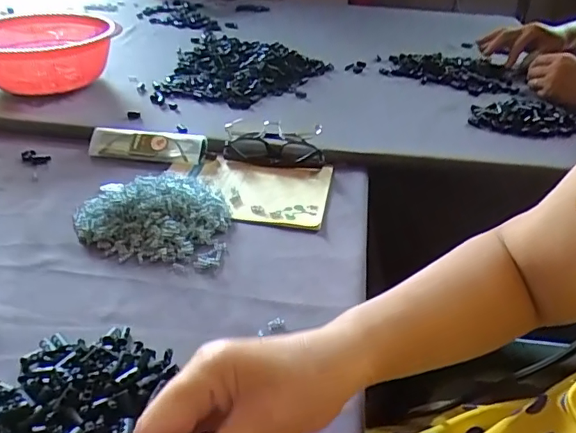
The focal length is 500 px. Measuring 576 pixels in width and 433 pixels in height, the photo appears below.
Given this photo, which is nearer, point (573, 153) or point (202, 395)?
point (202, 395)

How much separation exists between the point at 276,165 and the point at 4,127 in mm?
422

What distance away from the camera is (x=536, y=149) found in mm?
735

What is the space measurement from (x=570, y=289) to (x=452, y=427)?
142 millimetres

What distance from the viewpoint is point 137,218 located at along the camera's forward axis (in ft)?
1.764

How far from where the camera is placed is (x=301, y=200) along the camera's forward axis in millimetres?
605

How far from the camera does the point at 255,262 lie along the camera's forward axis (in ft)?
1.700

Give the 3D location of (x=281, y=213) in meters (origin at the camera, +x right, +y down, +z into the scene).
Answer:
(-0.008, -0.003, 0.583)

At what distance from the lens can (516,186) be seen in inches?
29.78

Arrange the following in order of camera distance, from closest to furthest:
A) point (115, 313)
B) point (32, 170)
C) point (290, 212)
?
point (115, 313) → point (290, 212) → point (32, 170)

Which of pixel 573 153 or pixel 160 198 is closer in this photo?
pixel 160 198

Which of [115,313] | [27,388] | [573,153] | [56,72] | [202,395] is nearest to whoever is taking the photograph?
[202,395]

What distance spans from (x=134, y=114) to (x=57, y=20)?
0.305 metres

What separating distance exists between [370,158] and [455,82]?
0.341 metres

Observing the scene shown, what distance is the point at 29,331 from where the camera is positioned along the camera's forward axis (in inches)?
17.09

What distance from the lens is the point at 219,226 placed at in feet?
1.826

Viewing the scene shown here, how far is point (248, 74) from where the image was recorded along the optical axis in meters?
0.877

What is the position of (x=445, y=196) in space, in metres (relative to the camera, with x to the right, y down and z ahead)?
(0.228, -0.028, 0.730)

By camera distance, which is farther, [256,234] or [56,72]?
[56,72]

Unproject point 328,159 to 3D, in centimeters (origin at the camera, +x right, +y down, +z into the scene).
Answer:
(5.3, -7.6, 67.4)

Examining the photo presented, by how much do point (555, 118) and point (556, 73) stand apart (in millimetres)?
117

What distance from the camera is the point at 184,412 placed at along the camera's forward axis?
24.3cm

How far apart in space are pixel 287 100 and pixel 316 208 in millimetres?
311
